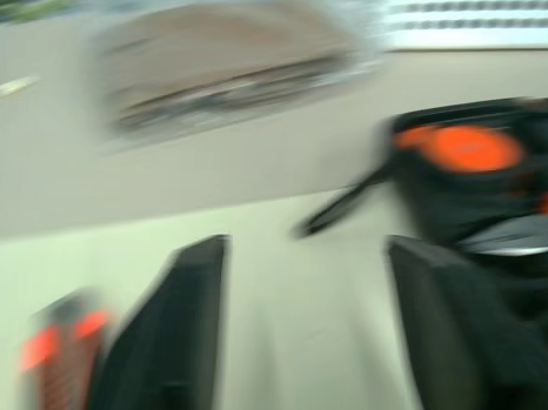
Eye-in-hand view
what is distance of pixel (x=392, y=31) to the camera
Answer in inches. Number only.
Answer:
16.0
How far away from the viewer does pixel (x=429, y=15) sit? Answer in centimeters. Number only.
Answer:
39.5
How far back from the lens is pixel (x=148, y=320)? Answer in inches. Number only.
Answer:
2.7
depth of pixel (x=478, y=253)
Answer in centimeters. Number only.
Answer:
19.5
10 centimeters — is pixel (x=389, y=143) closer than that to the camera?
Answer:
no
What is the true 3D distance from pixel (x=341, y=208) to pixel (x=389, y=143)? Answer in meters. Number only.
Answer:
0.045
